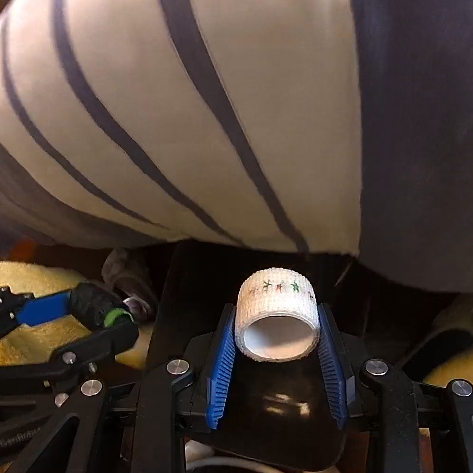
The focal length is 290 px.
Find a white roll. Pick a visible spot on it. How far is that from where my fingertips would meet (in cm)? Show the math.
Where the fingertips would meet: at (275, 323), depth ≈ 12.9 cm
White roll: at (277, 312), depth ≈ 9.9 cm
Ahead = object depth - fingertip depth = 9.9 - 12.9 = -3.0 cm
Right of the fingertips ≈ 0.1 cm
Down from the fingertips ≈ -1.3 cm
Distance = √(ahead² + right² + down²) = √((-3.0)² + 0.1² + (-1.3)²) = 3.3 cm
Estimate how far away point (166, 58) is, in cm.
7.0
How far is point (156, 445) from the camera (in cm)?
4.6
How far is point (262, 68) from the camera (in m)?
0.069
